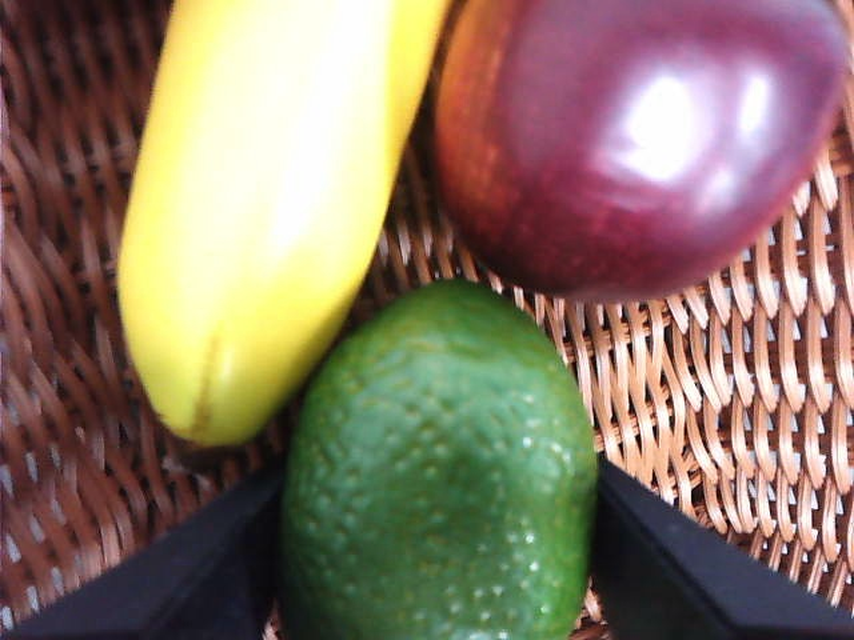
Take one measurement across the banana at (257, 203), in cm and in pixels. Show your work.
Physical size ~ 4.2 cm
Opposite edges: (137, 168), (376, 238)
Size in pixels = sqrt((376 - 137)**2 + (238 - 168)**2) = 249 px
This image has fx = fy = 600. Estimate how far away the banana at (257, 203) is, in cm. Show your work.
Depth = focal length * physical size / size in pixels = 600 * 4.2 / 249 = 10.1 cm
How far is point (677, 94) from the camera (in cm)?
8.2
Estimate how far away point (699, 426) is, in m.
0.150
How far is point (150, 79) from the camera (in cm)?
12.4
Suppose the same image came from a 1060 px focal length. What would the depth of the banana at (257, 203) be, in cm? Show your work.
Depth = focal length * physical size / size in pixels = 1060 * 4.2 / 249 = 17.9 cm
